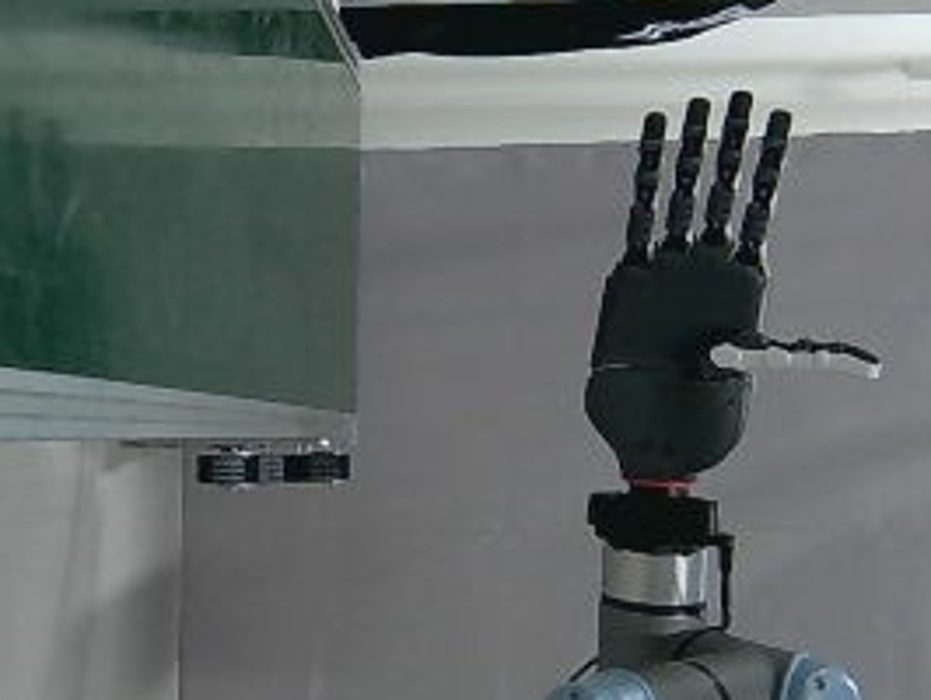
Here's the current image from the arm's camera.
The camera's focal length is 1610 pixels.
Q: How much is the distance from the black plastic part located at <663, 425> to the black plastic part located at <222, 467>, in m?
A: Best guess: 0.318 m.
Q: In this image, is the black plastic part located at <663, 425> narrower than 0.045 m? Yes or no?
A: No.
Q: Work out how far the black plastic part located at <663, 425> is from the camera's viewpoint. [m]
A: It's about 1.099 m away.
